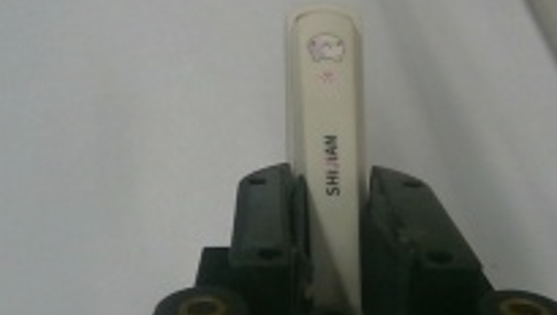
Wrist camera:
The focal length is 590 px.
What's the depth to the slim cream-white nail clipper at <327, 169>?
Approximately 92 millimetres.
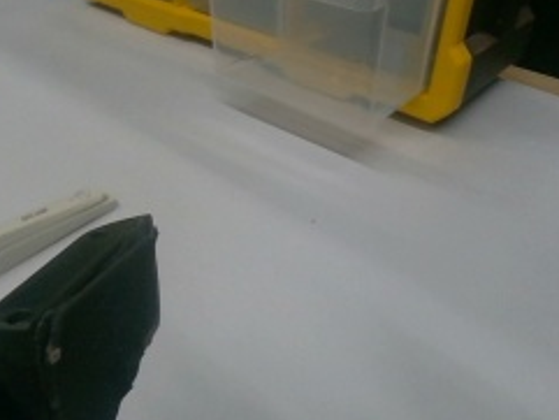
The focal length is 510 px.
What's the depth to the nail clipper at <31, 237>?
Approximately 223 millimetres.
